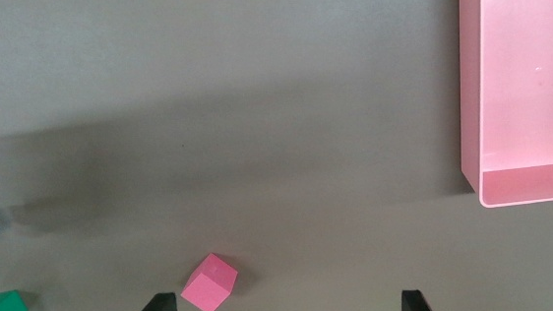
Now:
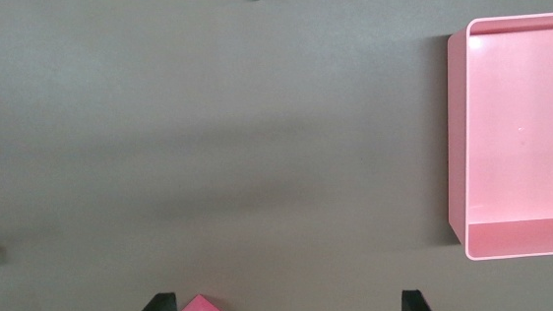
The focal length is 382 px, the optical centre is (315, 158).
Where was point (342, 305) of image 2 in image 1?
[355, 258]
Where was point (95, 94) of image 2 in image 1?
[88, 54]
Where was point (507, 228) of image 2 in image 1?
[522, 174]
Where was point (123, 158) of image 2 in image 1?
[123, 120]
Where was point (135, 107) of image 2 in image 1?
[130, 66]
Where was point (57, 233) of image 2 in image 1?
[65, 199]
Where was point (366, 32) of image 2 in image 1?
out of view
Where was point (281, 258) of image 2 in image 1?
[291, 214]
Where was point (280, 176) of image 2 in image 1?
[286, 131]
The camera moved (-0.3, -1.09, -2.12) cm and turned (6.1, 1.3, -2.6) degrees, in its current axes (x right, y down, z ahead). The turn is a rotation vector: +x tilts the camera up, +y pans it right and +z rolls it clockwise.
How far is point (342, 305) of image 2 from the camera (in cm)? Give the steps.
Match in image 1: (355, 258)
Lens distortion: small
With the camera's turn undone = (355, 258) rotated by (-6.1, -1.3, 2.6) degrees = (342, 304)
Parallax in y = 304 - 305 = -1 px, too small to triangulate
Estimated depth ≈ 66.1 cm
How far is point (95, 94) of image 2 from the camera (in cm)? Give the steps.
Match in image 1: (88, 54)
Lens distortion: small
With the camera's turn undone = (88, 54) rotated by (-6.1, -1.3, 2.6) degrees = (86, 85)
Parallax in x = 86 - 95 = -9 px, too small to triangulate
Estimated depth ≈ 58.5 cm
